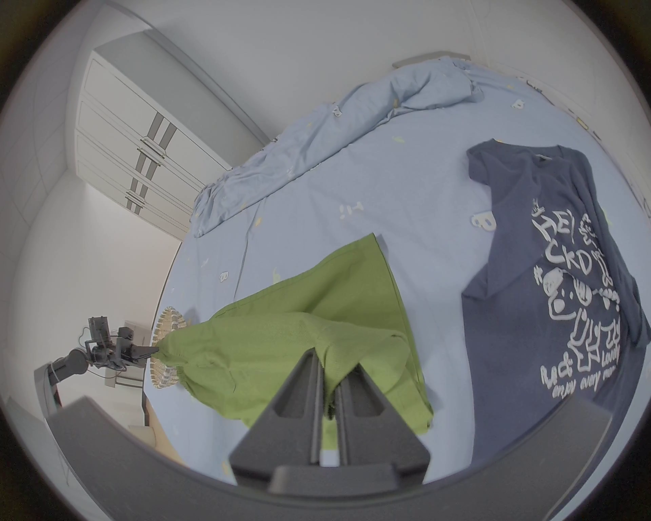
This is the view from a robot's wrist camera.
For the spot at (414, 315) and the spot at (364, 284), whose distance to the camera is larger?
the spot at (364, 284)
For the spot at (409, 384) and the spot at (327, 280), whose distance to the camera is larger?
the spot at (327, 280)
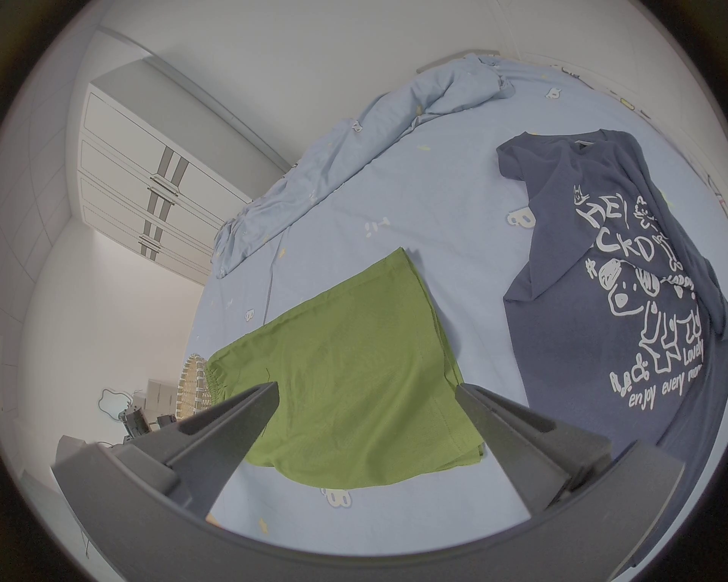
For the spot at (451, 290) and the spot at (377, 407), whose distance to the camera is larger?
the spot at (451, 290)
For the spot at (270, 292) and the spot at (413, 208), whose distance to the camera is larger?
the spot at (270, 292)
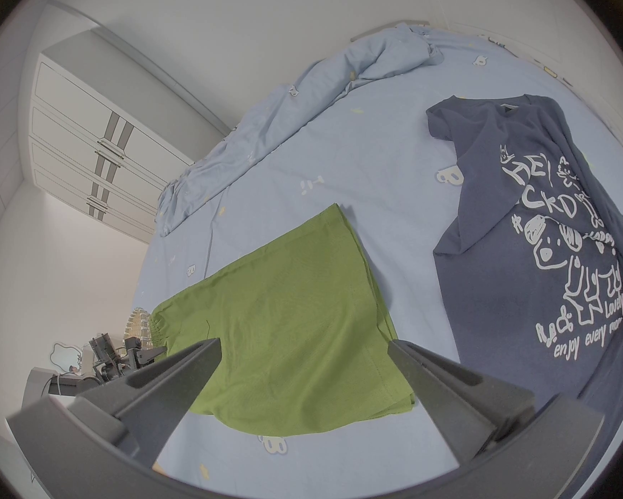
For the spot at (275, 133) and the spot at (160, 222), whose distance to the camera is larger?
the spot at (160, 222)
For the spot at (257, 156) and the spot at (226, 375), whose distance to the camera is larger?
the spot at (257, 156)
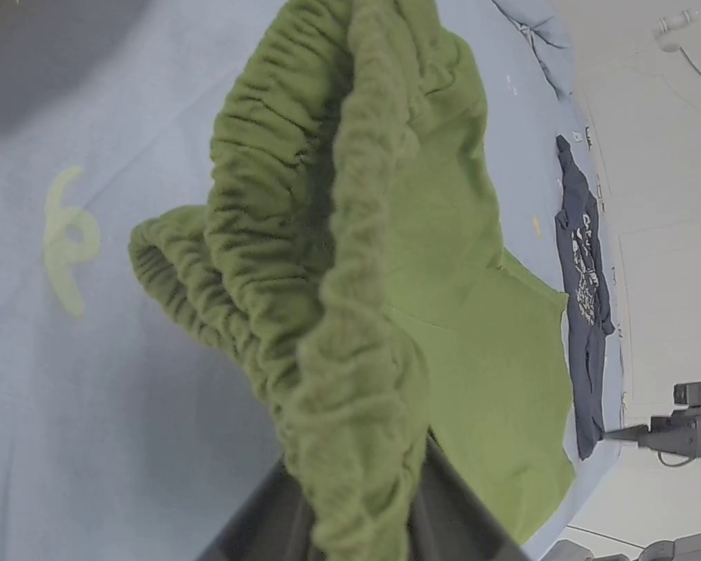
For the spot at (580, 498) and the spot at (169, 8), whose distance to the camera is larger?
the spot at (580, 498)
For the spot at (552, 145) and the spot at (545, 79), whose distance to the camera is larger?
the spot at (545, 79)
